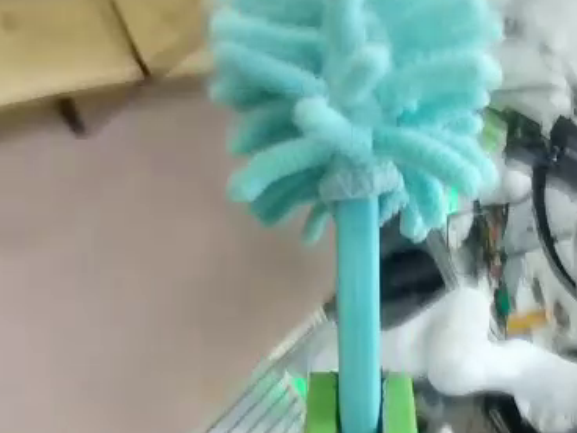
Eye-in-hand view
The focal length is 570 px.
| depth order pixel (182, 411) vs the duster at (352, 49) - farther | pixel (182, 411) |
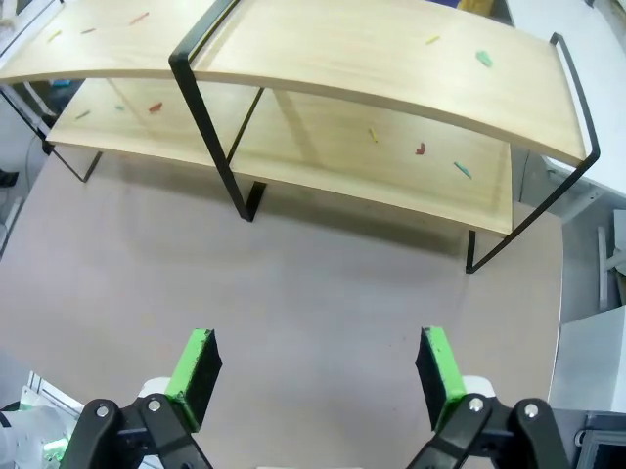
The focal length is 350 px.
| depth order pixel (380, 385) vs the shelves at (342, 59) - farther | pixel (380, 385) |
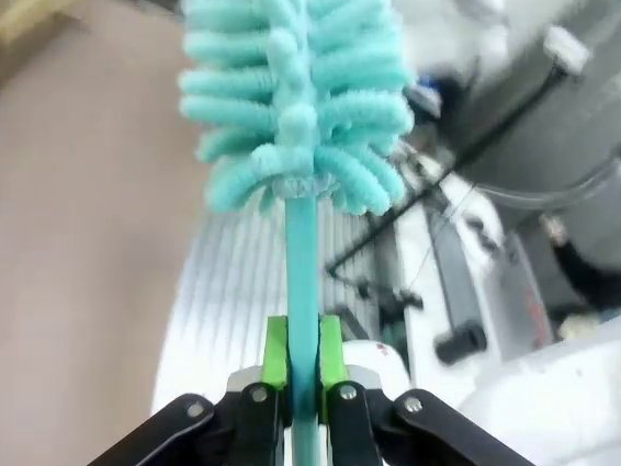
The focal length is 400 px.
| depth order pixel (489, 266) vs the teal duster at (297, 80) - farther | pixel (489, 266) |
